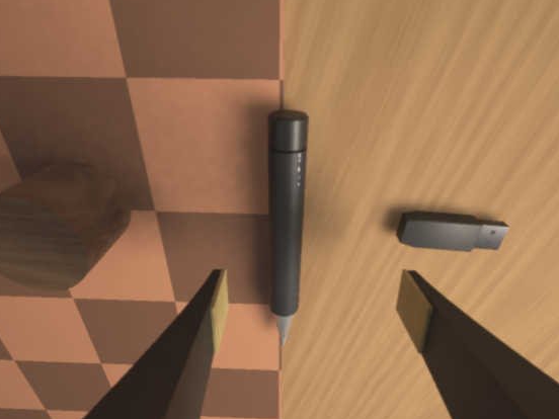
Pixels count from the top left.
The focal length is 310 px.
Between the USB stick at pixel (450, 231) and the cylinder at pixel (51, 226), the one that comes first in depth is the cylinder.
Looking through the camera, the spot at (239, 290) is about 155 millimeters away.
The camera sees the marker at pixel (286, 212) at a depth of 115 millimeters.
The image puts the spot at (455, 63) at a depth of 102 millimeters.
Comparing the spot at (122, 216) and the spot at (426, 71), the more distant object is the spot at (122, 216).
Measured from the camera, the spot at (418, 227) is 124 millimeters away.
